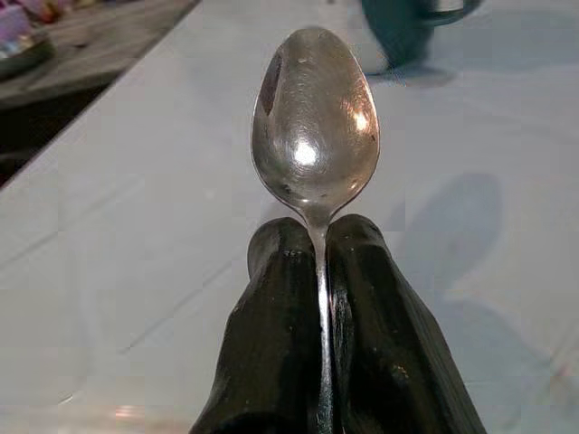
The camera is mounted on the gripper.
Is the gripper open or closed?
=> It is closed on the handle of a spoon.
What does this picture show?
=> A gripper with two dark fingers holds a metal spoon above a white surface, with part of a teal mug-like object near the top.
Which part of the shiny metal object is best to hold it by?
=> Its thin handle.
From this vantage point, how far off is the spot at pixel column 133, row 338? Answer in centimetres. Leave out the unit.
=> 13.9
